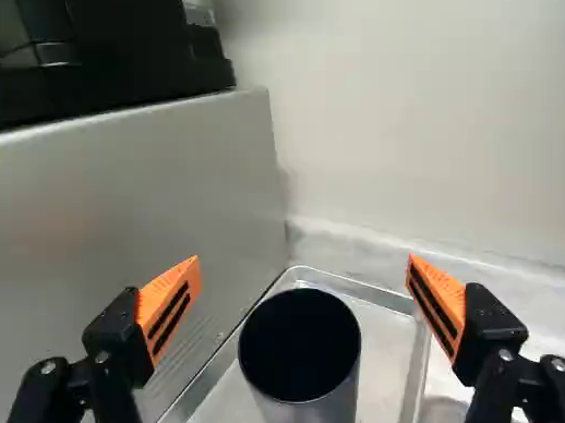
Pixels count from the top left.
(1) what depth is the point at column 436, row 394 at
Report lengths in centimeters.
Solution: 29.3
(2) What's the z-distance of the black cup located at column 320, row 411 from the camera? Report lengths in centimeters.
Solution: 15.9
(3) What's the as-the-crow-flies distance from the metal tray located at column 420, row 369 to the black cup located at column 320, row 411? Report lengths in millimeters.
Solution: 208
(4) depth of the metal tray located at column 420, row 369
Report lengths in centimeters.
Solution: 29.9
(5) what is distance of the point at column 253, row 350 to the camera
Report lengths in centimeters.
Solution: 20.9
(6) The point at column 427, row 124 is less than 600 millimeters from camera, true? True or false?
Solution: True
